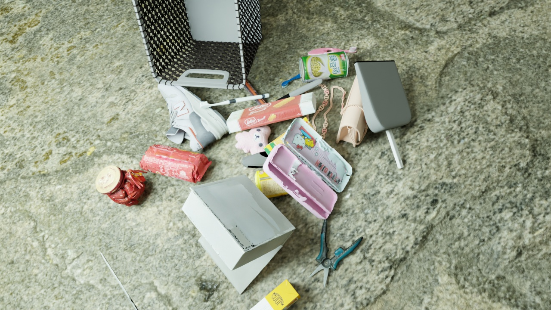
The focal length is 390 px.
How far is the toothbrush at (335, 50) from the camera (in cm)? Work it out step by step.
Opposite edges: (308, 52), (357, 49)
Actual span across the line of sight ≈ 13.6 cm
Span in pixels = √((357 − 308)² + (52 − 49)²) = 49 px
Depth = focal length × actual span ÷ span in pixels = 390 × 13.6 ÷ 49 = 108.2 cm
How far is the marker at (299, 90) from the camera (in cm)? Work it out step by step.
Opposite edges: (278, 99), (320, 78)
Actual span across the line of sight ≈ 12.2 cm
Span in pixels = √((320 − 278)² + (99 − 78)²) = 47 px
Depth = focal length × actual span ÷ span in pixels = 390 × 12.2 ÷ 47 = 101.2 cm
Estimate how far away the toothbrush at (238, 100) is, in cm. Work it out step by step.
Opposite edges: (199, 105), (269, 96)
Actual span across the line of sight ≈ 18.1 cm
Span in pixels = √((269 − 199)² + (105 − 96)²) = 71 px
Depth = focal length × actual span ÷ span in pixels = 390 × 18.1 ÷ 71 = 99.4 cm
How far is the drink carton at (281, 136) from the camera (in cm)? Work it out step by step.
Opposite edges: (264, 149), (309, 121)
Actual span across the line of sight ≈ 12.3 cm
Span in pixels = √((309 − 264)² + (149 − 121)²) = 53 px
Depth = focal length × actual span ÷ span in pixels = 390 × 12.3 ÷ 53 = 90.5 cm
